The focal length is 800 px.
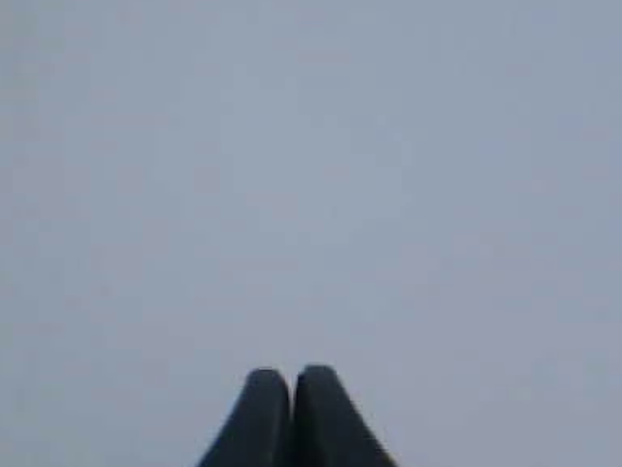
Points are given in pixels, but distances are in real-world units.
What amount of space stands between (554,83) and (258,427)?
42.2cm

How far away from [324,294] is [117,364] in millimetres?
128

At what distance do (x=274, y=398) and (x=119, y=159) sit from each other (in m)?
0.387

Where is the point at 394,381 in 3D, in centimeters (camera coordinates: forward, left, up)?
(46.5, -4.8, -8.6)

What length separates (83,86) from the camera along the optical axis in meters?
0.473

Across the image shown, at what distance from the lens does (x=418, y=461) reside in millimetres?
463

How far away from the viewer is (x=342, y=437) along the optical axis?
96 mm

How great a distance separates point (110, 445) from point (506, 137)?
294 mm

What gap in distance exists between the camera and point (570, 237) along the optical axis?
470 mm

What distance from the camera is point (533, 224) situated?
47.0 cm

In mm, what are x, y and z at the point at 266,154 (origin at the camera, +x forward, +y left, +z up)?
(472, 27, 47)

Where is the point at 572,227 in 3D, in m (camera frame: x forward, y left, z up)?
(0.471, -0.153, 0.003)

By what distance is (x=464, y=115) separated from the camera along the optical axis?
0.474 metres

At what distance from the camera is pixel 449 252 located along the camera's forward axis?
46.9 cm

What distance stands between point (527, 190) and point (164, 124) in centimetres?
21.8

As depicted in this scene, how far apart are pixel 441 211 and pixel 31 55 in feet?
0.856

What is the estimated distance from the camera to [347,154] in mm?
472

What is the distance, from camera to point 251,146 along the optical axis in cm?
47.2
